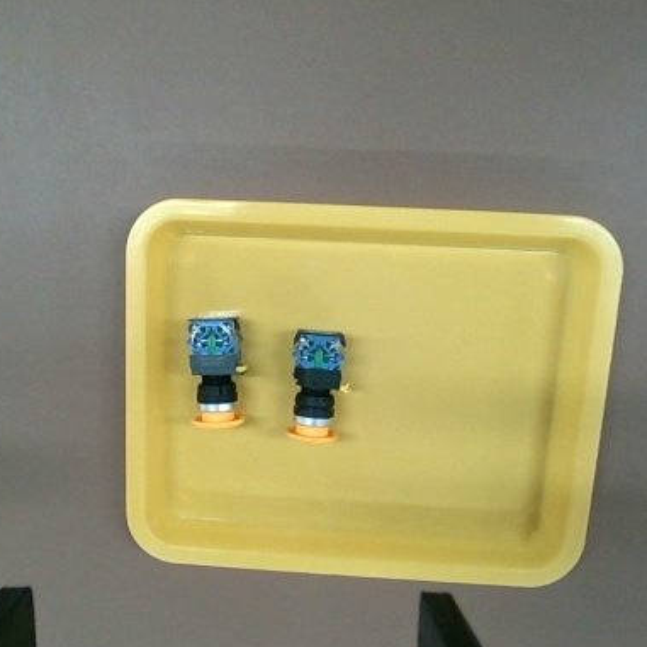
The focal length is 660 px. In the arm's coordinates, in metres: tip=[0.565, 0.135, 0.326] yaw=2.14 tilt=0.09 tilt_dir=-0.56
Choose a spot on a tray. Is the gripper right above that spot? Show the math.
Tray: pixel (474, 316)
Spot straight below the gripper: (293, 382)
Error right in the picture ≈ 0.131 m
Error up in the picture ≈ 0.048 m
Picture right, in the arm's axes = (cos(yaw), sin(yaw)) = (cos(2.14), sin(2.14)) = (-0.539, 0.842)
Picture up, in the arm's axes = (-sin(yaw), cos(yaw)) = (-0.842, -0.539)
Move = error right × picture right + error up × picture up = 0.131 × (-0.539, 0.842) + 0.048 × (-0.842, -0.539) = (-0.111, 0.084) m
Goal = tip + move = (0.565, 0.135) + (-0.111, 0.084) = (0.454, 0.219) m
Distance to move = √((-0.111)² + 0.084²) = 0.139 m
Lined up (within 0.02 m)? 0.139 ≥ 0.02, so no
